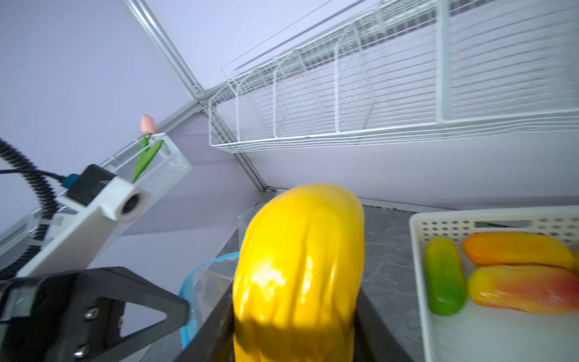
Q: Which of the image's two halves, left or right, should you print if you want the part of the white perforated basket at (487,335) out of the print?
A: left
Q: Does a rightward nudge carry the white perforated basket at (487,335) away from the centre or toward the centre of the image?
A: away from the centre
